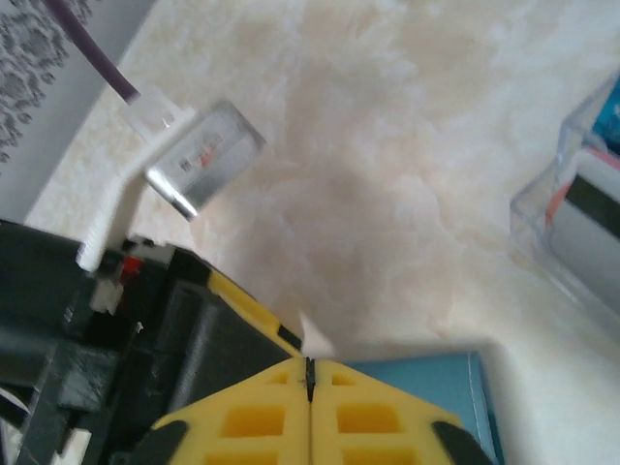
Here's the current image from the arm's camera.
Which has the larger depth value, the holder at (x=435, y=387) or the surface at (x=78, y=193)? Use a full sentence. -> Between the holder at (x=435, y=387) and the surface at (x=78, y=193), the greater distance from the camera belongs to the surface at (x=78, y=193).
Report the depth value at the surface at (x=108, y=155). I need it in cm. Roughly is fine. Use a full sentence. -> In camera coordinates, the surface at (x=108, y=155) has a depth of 40 cm.
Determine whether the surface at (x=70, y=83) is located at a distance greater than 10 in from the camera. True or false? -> True.
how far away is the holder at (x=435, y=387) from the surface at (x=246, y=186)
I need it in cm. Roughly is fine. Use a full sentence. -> The Euclidean distance from the surface at (x=246, y=186) to the holder at (x=435, y=387) measures 18 cm.
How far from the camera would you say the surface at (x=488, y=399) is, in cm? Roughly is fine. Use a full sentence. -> Along the camera's viewing axis, the surface at (x=488, y=399) is 14 cm out.
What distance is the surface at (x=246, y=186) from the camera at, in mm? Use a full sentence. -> The depth of the surface at (x=246, y=186) is 264 mm.
